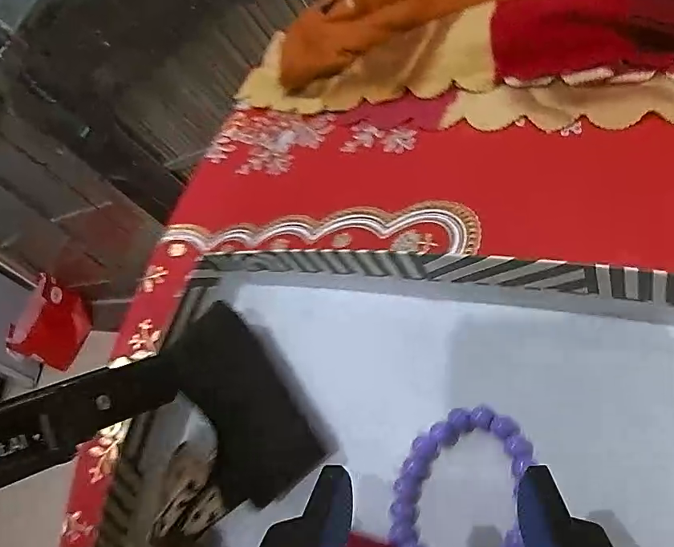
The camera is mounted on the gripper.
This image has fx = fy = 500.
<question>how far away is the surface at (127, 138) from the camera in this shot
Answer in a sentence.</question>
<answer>The surface at (127, 138) has a depth from the camera of 41.4 inches.</answer>
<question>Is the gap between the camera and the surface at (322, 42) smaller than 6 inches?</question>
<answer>No.</answer>
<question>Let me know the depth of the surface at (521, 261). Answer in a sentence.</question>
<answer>The distance from the camera to the surface at (521, 261) is 6.8 inches.</answer>
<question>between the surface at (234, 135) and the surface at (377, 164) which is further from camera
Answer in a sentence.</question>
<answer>Between the surface at (377, 164) and the surface at (234, 135), the one that lies farther from the camera is the surface at (234, 135).</answer>
